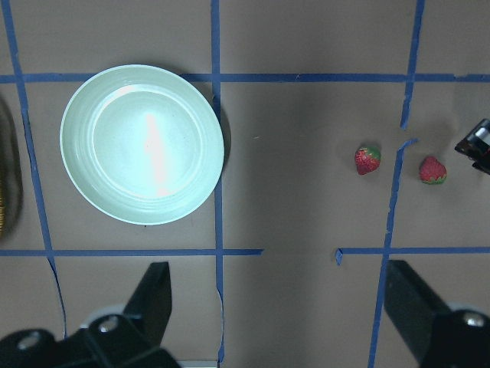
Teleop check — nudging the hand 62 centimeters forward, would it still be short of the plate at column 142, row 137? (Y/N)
N
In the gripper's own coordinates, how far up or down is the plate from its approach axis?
3.4 centimeters up
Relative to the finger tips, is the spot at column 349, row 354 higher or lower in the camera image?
Lower
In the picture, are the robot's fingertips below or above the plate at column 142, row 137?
Below
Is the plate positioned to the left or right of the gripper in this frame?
Left
